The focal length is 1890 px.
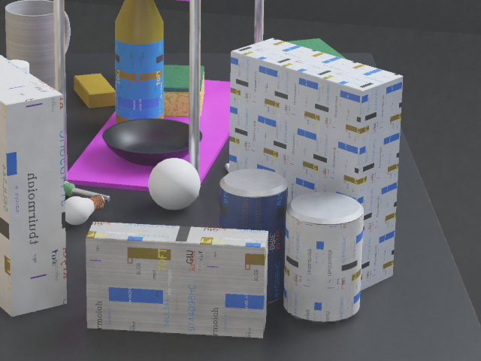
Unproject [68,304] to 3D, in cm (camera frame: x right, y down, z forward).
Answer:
(-16.8, 12.1, 184.2)

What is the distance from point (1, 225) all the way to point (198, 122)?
1.142 ft

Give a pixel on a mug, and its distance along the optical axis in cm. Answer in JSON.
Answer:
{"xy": [34, 37], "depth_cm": 238.4}

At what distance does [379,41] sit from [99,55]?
2.42m

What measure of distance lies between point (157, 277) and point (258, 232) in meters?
0.10

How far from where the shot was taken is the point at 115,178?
213.6 centimetres

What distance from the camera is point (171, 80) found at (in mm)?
2336

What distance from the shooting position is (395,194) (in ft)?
6.17

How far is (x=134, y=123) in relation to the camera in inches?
87.95

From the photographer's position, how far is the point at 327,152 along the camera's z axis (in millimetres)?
1846

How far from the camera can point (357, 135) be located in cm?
181.3

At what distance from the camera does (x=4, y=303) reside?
182.3 centimetres

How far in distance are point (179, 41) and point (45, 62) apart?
249.6 centimetres

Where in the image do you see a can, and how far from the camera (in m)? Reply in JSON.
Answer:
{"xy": [323, 257], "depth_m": 1.781}

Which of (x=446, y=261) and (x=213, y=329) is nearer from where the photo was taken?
(x=213, y=329)

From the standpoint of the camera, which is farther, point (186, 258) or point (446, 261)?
point (446, 261)

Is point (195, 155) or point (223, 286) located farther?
point (195, 155)

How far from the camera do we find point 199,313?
5.830 feet

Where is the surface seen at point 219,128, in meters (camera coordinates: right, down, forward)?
(-0.026, -0.063, 2.292)
